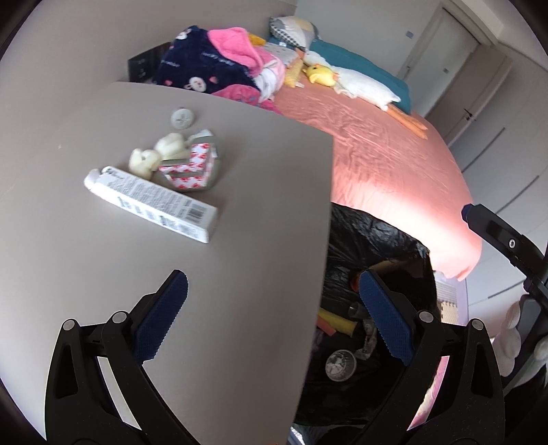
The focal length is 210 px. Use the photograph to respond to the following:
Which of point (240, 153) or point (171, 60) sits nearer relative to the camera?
point (240, 153)

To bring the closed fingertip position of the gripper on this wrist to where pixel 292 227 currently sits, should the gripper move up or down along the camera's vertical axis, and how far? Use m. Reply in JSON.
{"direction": "up", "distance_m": 0.024}

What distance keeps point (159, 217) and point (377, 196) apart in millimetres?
836

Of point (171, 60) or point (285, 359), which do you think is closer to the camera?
point (285, 359)

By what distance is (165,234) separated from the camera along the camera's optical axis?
18.8 cm

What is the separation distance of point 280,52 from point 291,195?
1.35 m

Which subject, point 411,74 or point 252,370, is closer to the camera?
point 252,370

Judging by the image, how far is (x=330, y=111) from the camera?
98.6 centimetres

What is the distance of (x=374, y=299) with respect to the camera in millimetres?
91

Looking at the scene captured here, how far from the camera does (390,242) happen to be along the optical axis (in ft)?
1.36

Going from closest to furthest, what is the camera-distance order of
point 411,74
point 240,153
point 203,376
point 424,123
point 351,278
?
point 203,376
point 240,153
point 351,278
point 424,123
point 411,74

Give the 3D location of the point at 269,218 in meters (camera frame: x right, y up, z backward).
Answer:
(-0.006, 0.000, -0.231)

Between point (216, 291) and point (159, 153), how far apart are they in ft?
0.54

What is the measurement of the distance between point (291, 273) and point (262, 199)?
0.09 metres

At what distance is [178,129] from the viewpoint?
10.27 inches

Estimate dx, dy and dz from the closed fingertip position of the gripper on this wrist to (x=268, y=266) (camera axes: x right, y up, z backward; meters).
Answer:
(-0.007, -0.013, -0.073)

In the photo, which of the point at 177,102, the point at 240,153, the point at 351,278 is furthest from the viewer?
the point at 351,278

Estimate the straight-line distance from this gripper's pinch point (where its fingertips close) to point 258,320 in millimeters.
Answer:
74

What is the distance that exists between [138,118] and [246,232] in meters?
0.25

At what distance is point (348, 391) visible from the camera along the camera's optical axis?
33.8 cm

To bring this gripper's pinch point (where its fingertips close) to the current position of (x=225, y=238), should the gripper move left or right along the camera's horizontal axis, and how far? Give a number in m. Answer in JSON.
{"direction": "left", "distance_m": 0.049}

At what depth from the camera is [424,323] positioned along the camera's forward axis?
5.9cm

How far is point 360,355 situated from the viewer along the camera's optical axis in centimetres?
41.0

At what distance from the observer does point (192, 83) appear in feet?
1.30

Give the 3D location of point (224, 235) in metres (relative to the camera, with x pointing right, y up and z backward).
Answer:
(-0.050, -0.018, -0.206)

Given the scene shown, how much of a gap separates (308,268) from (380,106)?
1533 millimetres

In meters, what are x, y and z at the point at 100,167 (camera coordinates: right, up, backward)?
(-0.226, 0.065, -0.199)
